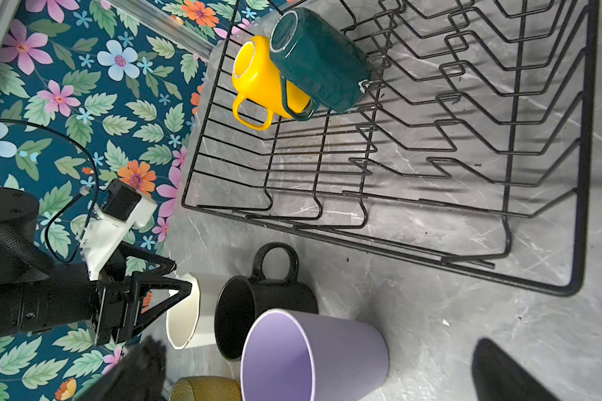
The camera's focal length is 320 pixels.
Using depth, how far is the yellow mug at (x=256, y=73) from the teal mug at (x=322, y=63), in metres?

That's roughly 0.106 metres.

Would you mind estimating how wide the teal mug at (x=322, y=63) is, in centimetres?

The teal mug at (x=322, y=63): about 10.2 centimetres.

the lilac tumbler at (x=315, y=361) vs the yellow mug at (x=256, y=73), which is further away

Farther: the yellow mug

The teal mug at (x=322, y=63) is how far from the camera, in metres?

The depth is 0.350 metres.

